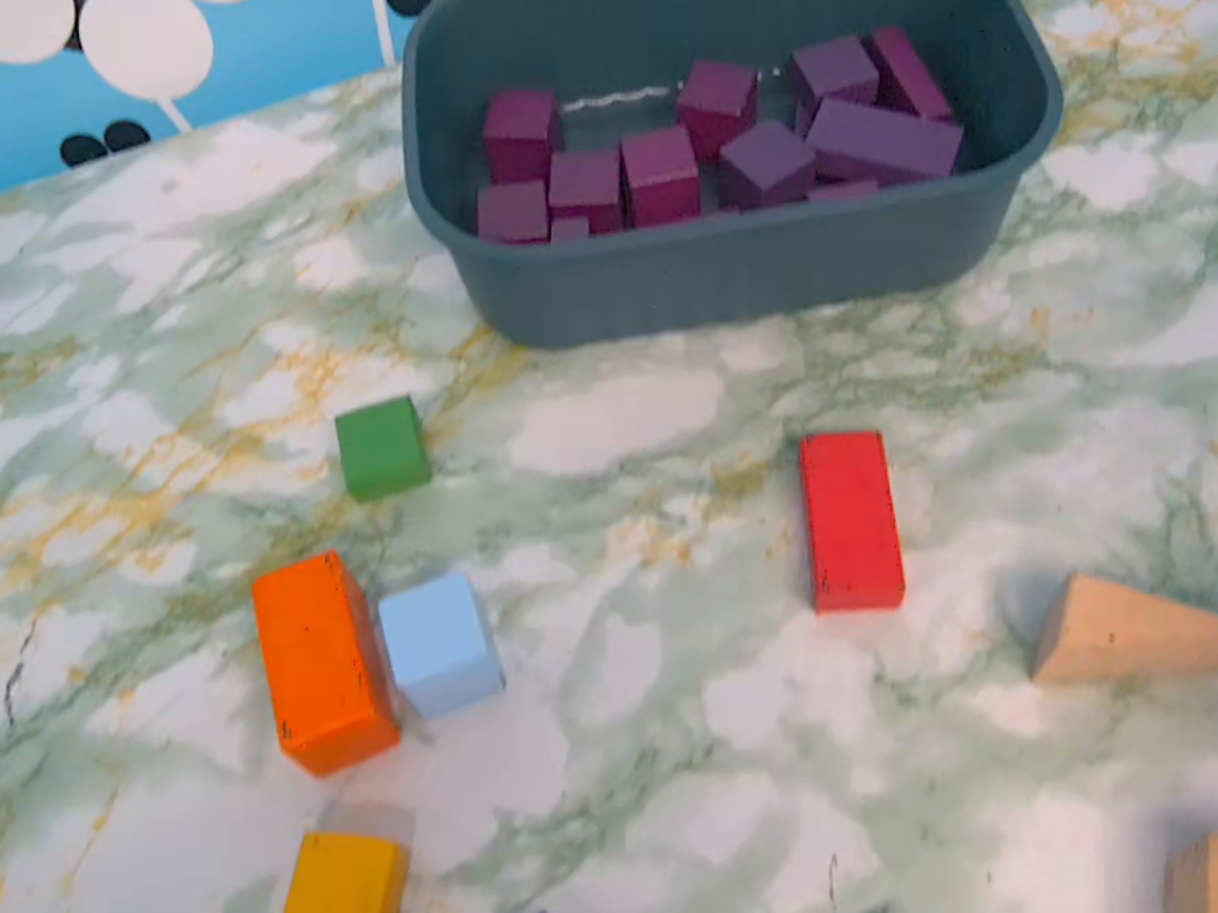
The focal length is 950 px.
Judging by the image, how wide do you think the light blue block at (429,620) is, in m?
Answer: 0.032 m.
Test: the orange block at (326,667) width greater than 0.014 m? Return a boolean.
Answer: True
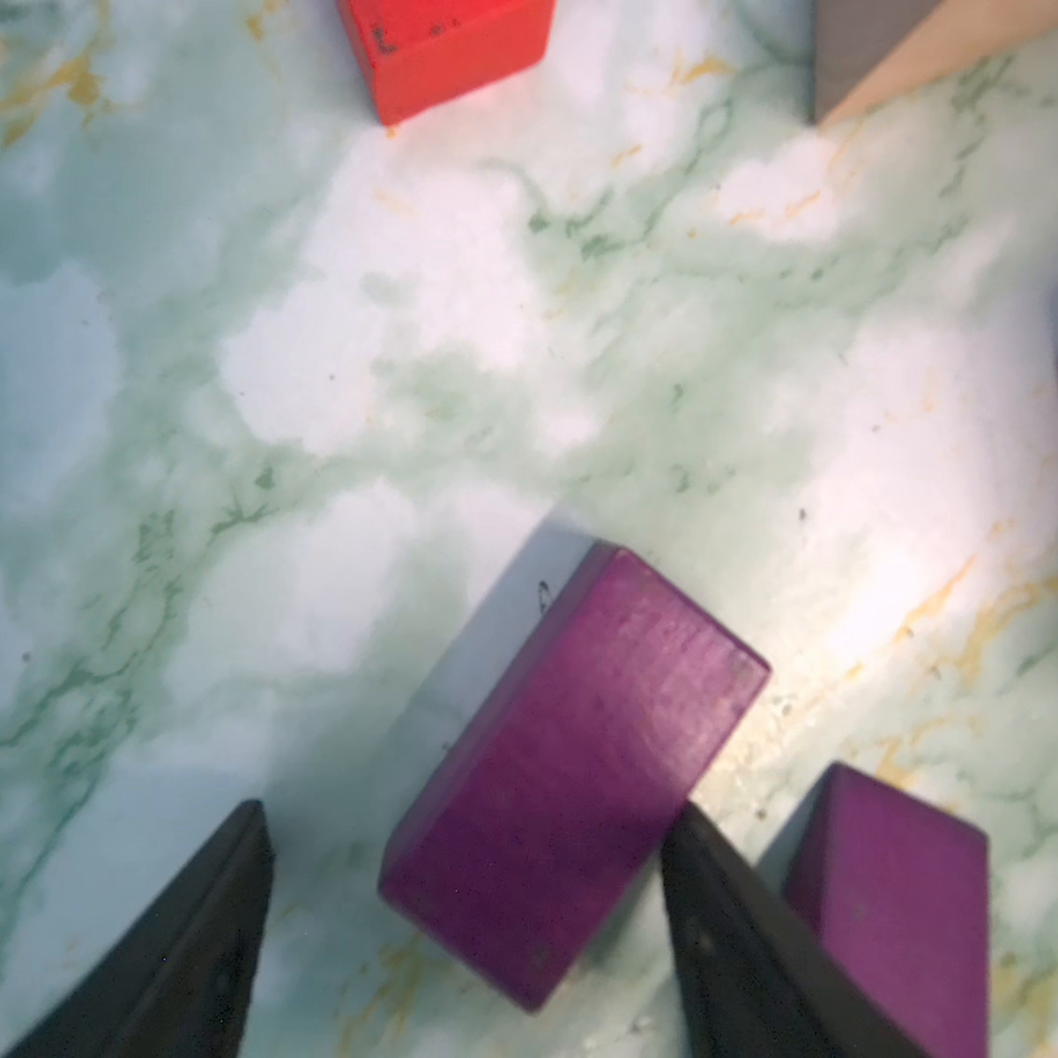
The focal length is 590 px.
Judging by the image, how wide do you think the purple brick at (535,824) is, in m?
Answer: 0.032 m.
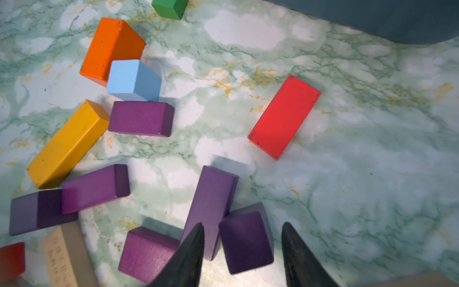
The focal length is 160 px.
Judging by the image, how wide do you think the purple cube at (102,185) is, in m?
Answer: 0.029 m.
